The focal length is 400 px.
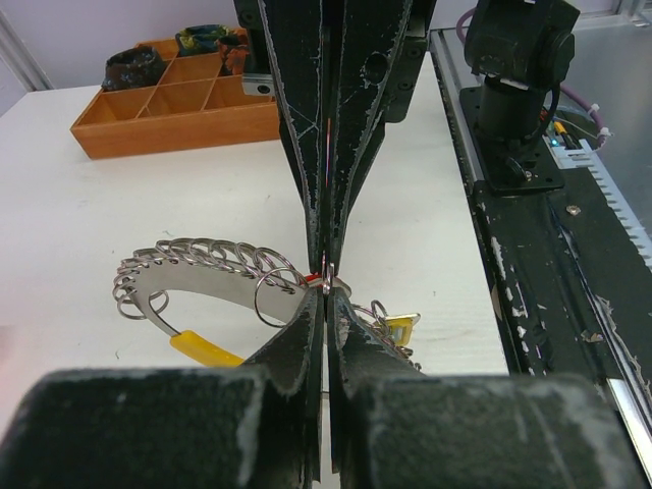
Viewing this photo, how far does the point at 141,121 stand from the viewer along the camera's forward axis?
47.6 cm

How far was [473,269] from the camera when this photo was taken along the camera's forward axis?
338mm

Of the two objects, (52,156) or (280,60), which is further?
(52,156)

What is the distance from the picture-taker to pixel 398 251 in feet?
1.180

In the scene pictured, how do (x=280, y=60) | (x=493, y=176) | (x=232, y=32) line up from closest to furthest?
(x=280, y=60)
(x=493, y=176)
(x=232, y=32)

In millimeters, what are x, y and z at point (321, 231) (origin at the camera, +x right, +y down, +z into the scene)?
(-4, -5, 150)

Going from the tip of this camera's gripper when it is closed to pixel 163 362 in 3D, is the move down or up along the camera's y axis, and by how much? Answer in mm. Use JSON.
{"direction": "down", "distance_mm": 75}

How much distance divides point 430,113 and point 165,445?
1.710 ft

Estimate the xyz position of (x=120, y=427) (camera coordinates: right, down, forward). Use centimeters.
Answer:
(-1.7, 1.4, 3.1)

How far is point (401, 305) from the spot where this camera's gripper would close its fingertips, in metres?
0.185

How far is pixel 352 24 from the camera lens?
11.9 centimetres

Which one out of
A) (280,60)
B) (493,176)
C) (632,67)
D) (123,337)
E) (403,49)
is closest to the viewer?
(280,60)

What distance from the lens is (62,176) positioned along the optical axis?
1.660 feet

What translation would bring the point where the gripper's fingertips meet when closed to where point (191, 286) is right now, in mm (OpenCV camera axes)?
(-56, -1, 15)

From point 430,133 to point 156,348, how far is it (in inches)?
14.56

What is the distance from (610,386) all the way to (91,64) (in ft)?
2.871

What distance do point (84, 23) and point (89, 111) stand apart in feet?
0.861

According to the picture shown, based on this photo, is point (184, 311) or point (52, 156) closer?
point (184, 311)

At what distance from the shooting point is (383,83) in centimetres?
12.9

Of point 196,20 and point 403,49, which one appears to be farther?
point 196,20

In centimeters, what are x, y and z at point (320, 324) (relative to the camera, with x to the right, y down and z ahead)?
(-0.3, 2.1, 10.6)

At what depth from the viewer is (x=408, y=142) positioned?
466 millimetres

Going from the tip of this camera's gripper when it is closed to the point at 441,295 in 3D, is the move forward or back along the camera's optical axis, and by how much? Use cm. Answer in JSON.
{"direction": "forward", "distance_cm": 17.5}

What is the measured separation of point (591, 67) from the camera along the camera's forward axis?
1.722 ft

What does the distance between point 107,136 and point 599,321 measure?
0.554m

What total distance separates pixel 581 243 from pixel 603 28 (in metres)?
0.465

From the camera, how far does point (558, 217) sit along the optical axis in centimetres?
35.7
